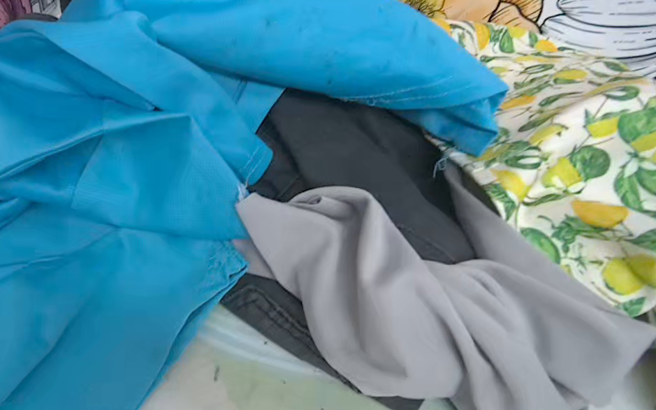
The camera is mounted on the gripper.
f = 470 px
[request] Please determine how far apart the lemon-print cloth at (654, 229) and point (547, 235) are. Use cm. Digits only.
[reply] 4.5
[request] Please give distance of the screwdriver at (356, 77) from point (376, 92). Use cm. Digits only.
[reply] no screwdriver in view
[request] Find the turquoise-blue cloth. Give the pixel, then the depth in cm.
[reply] (74, 186), 24.2 cm
